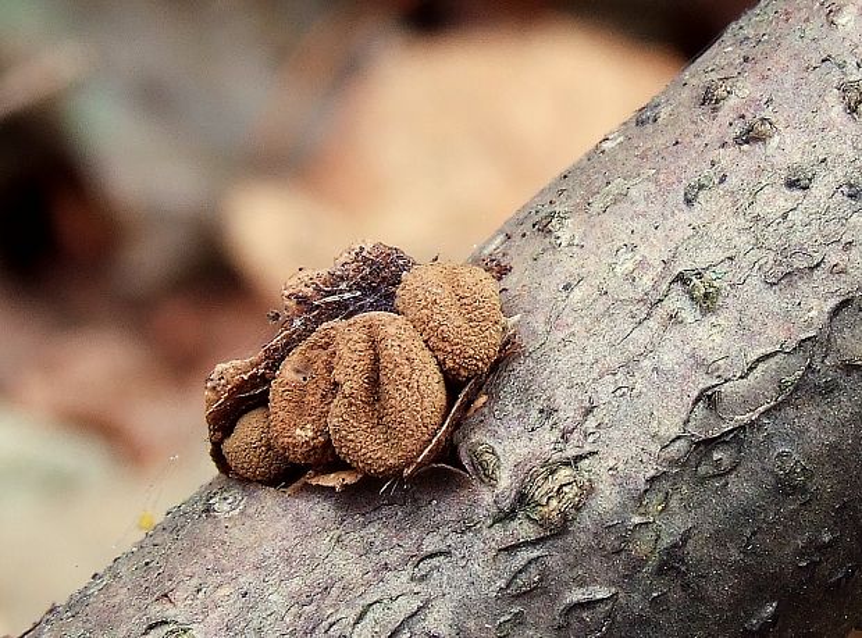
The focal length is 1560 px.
The brown fungus cluster near (x=356, y=369): how long, in inches? Just the number. Answer: 0.8
What's the depth to the brown fungus cluster near (x=356, y=369), in inches? Just the number. Answer: 3.7
